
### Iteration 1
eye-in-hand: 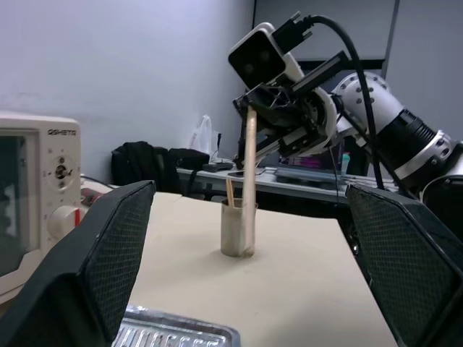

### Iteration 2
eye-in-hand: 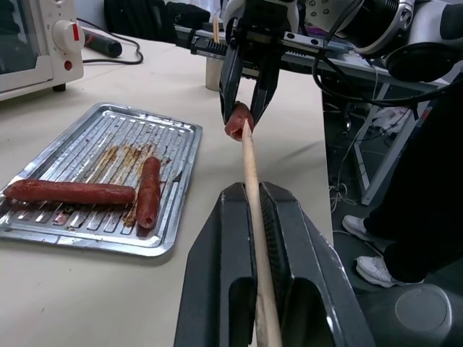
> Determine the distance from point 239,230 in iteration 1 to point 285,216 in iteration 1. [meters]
0.282 m.
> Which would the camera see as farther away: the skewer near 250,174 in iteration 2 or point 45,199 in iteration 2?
Point 45,199 in iteration 2.
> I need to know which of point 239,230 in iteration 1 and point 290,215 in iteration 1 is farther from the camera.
Point 290,215 in iteration 1.
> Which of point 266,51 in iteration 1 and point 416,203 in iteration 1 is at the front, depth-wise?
Point 416,203 in iteration 1.
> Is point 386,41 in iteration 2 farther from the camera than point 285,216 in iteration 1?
No.
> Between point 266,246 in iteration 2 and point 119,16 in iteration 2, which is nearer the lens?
Point 266,246 in iteration 2.
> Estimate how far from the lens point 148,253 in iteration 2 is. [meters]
0.191 m.
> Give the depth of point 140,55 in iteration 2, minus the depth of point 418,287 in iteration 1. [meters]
0.592 m.
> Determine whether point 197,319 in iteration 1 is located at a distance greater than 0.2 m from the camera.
Yes.
